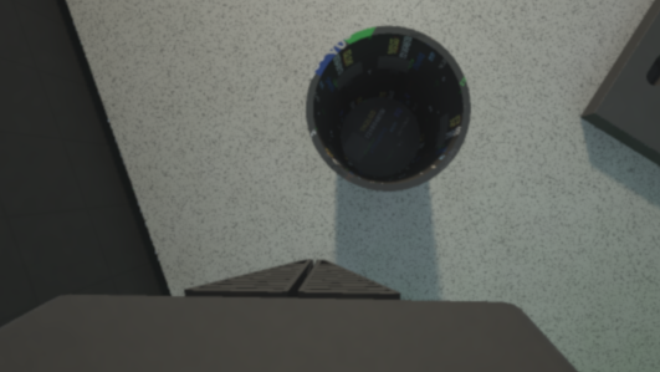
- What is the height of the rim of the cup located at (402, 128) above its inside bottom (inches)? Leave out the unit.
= 4
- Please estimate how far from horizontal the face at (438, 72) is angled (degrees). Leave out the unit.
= 89
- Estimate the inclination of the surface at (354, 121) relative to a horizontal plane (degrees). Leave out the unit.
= 1
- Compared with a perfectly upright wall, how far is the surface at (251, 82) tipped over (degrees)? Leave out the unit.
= 90
